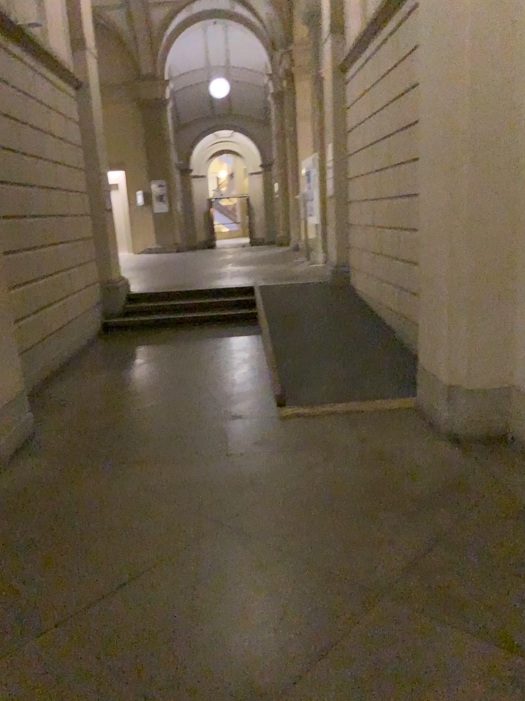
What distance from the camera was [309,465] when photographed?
3250mm

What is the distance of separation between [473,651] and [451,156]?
242 cm

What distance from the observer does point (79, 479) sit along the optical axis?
3.22 metres

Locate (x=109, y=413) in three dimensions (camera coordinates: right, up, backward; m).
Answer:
(-1.13, -0.52, -4.30)

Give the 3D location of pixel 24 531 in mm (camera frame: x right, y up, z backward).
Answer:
(-1111, -883, -2719)

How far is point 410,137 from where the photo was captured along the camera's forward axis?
4.64 meters

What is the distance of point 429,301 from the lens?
345 cm

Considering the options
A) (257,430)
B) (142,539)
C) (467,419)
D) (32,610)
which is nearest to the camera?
(32,610)

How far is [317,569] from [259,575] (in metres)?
0.23

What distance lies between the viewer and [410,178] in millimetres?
4730

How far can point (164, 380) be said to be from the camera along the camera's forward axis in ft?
16.4

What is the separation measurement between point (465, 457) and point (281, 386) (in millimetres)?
1544

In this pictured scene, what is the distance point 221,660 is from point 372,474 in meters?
1.48

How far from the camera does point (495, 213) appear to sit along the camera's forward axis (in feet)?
10.3

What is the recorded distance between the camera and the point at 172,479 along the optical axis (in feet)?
10.4

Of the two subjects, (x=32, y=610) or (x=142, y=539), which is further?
(x=142, y=539)

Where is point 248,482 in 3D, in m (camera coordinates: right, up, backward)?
(-0.07, -0.74, -3.10)

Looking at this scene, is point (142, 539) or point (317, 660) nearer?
point (317, 660)

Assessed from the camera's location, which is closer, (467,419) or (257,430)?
(467,419)

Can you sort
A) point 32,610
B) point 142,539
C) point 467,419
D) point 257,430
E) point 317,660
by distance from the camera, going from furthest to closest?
1. point 257,430
2. point 467,419
3. point 142,539
4. point 32,610
5. point 317,660

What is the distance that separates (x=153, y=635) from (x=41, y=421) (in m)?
2.60

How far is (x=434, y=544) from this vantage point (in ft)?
7.86

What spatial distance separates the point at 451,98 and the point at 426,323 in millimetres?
1245
